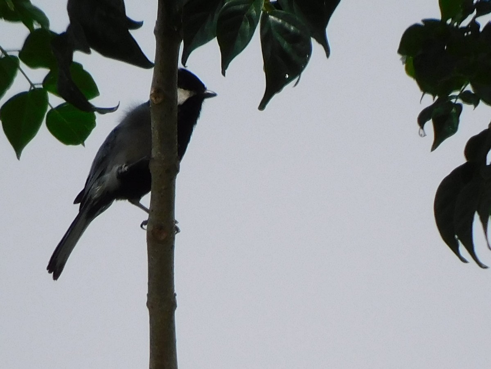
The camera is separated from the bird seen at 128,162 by 0.48 m.
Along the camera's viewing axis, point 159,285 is 0.31 m out.
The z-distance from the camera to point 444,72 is 0.28 m.
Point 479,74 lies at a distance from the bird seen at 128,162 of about 0.23 m.
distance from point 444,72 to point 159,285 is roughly 0.11 m
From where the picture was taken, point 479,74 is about 0.29 m away.
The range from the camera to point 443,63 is 0.28 m.
